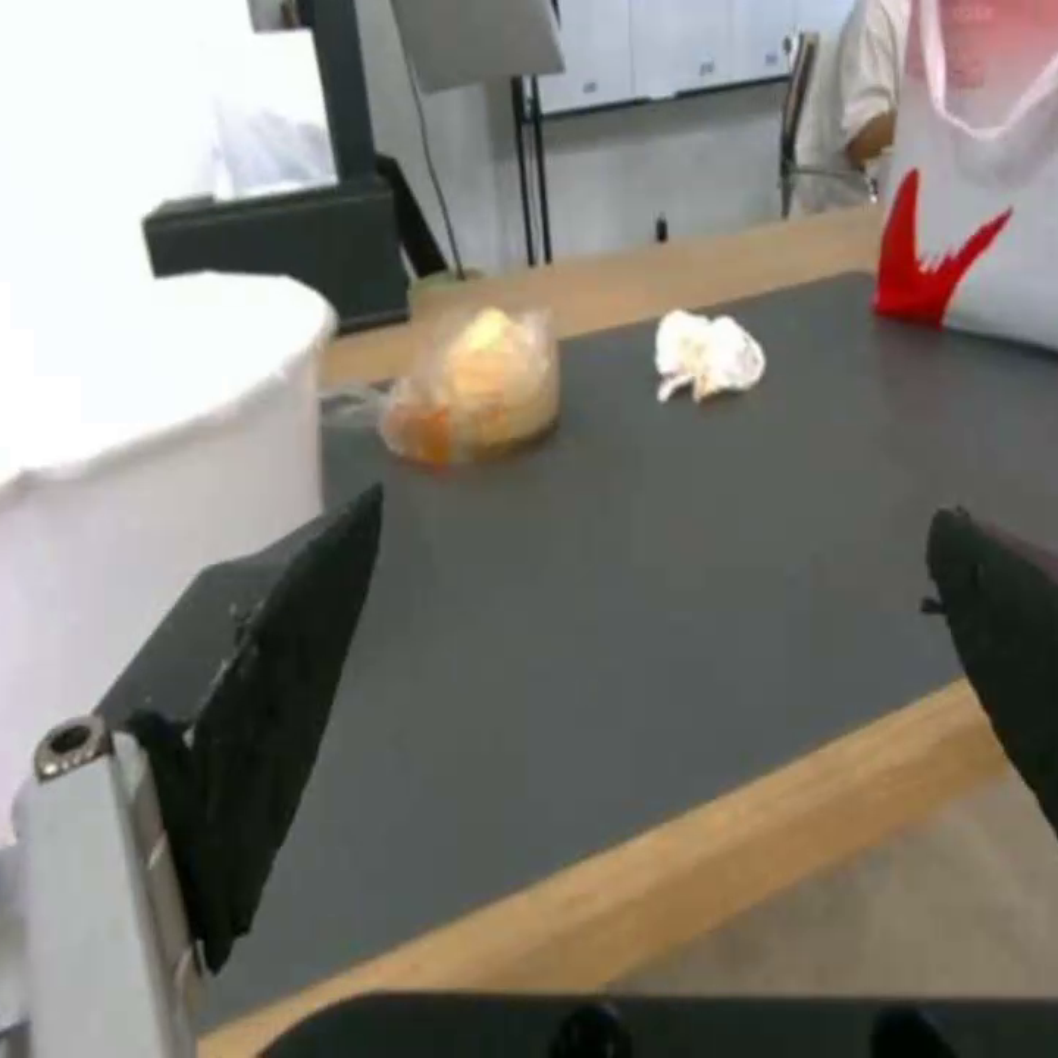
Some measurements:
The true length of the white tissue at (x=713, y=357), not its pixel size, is 70 millimeters.
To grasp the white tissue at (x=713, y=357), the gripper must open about 47 millimeters.
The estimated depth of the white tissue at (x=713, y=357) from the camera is 443 millimeters.
